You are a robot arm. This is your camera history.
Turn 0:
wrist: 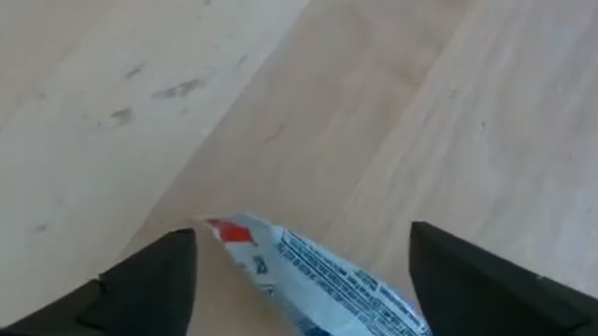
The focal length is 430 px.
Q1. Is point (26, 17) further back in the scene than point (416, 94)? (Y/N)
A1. N

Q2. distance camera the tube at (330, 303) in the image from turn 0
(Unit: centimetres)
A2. 12.0 centimeters

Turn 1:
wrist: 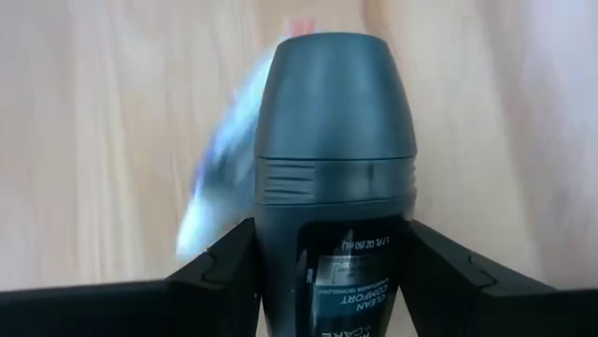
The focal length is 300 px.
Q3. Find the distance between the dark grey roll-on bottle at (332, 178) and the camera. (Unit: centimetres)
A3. 6.8 centimeters

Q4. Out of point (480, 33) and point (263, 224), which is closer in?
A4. Point (263, 224)

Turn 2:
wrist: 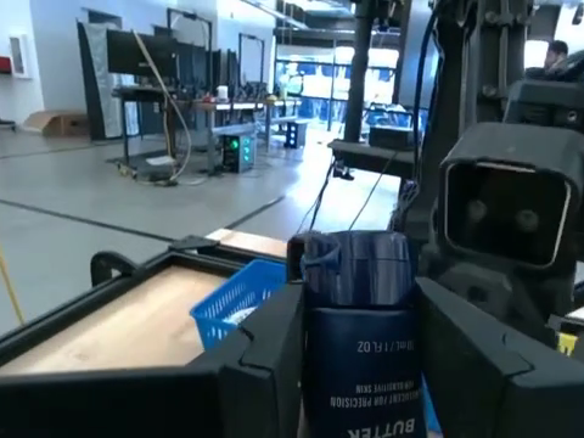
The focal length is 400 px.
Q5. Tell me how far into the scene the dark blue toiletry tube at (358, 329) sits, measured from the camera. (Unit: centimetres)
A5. 9.0 centimeters

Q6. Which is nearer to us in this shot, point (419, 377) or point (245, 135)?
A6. Point (419, 377)

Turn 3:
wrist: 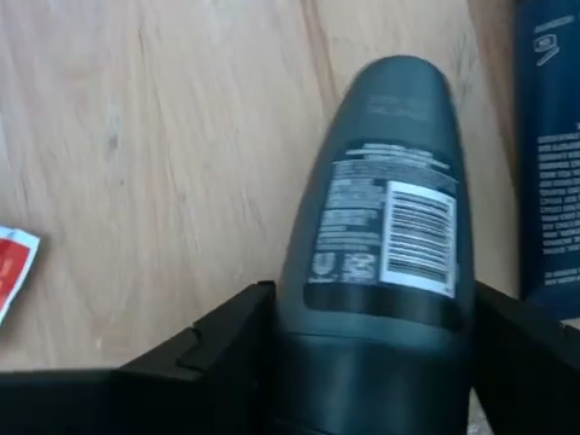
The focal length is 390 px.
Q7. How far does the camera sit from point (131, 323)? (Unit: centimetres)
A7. 11.3 centimeters

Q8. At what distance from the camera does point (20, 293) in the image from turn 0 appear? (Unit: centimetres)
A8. 10.8 centimeters

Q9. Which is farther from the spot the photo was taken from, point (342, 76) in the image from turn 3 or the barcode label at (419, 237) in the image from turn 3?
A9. Point (342, 76) in the image from turn 3

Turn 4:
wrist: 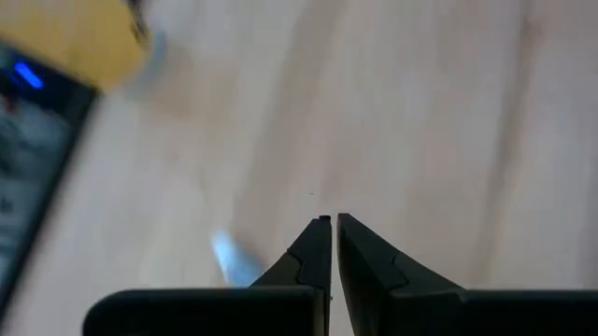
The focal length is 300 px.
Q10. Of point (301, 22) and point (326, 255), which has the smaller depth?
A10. Point (326, 255)

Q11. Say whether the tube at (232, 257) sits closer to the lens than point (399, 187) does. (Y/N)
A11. N

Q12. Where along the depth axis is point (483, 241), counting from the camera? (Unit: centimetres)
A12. 17.6 centimeters

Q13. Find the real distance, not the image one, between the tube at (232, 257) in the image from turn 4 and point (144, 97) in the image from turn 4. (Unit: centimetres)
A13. 25.5 centimeters

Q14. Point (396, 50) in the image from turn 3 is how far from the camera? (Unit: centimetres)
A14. 10.3 centimeters

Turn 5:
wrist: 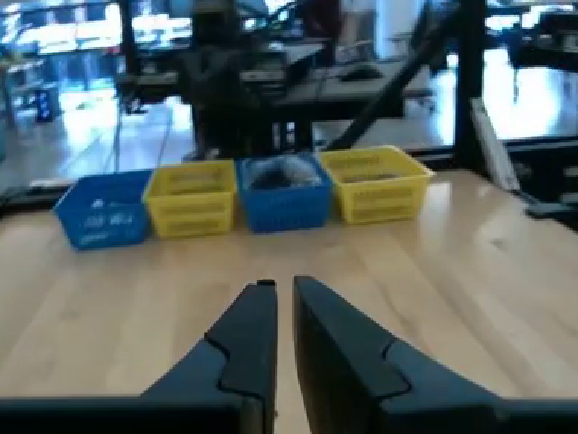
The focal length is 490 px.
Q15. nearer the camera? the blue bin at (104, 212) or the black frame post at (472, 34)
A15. The blue bin

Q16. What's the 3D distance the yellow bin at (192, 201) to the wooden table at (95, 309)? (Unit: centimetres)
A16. 17.9 centimeters

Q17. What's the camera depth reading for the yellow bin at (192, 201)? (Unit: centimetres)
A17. 58.0 centimeters

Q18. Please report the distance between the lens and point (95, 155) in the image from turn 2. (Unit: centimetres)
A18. 540.1 centimeters

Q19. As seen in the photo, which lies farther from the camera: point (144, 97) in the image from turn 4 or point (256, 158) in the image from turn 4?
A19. Point (144, 97) in the image from turn 4

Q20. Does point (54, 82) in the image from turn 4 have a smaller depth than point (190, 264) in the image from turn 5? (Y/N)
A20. Y

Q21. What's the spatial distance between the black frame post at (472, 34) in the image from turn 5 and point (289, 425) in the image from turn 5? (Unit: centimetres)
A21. 59.9 centimeters

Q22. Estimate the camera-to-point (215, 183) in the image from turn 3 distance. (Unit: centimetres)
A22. 11.0 centimeters

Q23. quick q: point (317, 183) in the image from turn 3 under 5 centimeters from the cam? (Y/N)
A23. N

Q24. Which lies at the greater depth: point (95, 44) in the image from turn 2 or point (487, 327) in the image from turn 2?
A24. Point (95, 44) in the image from turn 2

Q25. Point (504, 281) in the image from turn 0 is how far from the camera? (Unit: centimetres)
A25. 7.7 centimeters

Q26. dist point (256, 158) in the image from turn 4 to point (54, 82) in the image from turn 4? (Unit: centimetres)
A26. 33.1 centimeters

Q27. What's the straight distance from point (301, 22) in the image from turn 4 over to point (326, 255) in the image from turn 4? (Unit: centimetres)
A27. 27.0 centimeters

